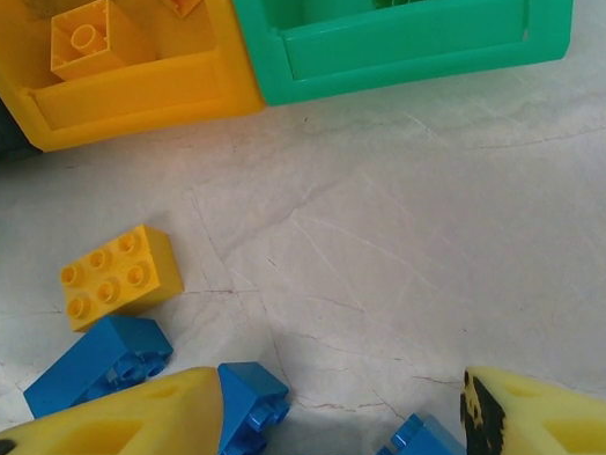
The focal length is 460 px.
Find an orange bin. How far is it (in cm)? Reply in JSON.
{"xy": [196, 78], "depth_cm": 19.2}
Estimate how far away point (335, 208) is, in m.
0.205
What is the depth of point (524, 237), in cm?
18.0
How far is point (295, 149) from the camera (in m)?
0.219
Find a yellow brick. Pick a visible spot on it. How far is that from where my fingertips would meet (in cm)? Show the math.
Where the fingertips would meet: at (340, 390), depth ≈ 9.3 cm
Yellow brick: at (128, 276), depth ≈ 19.8 cm
Forward = object depth - fingertip depth = 19.8 - 9.3 = 10.5 cm
Right of the fingertips ≈ -9.1 cm
Down from the fingertips ≈ -1.0 cm
Straight-line distance = √(forward² + right² + down²) = √(10.5² + (-9.1)² + (-1.0)²) = 13.9 cm
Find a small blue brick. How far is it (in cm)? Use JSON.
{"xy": [124, 350], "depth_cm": 17.8}
